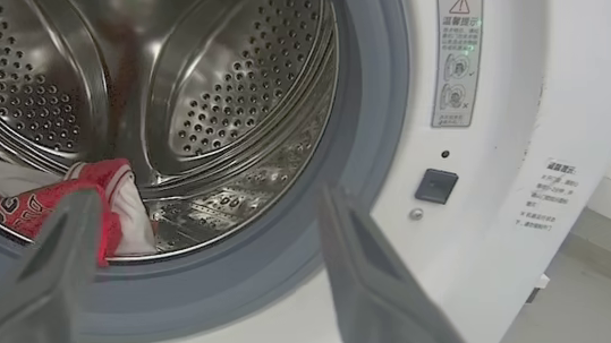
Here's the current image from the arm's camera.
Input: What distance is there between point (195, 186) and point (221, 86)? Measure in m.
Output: 0.135 m.
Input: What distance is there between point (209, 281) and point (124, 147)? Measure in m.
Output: 0.370 m.
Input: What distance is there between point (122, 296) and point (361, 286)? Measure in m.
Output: 0.353 m.
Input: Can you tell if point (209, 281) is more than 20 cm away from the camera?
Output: Yes.
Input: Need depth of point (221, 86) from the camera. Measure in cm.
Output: 70.8 cm.
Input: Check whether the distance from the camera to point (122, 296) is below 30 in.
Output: Yes.
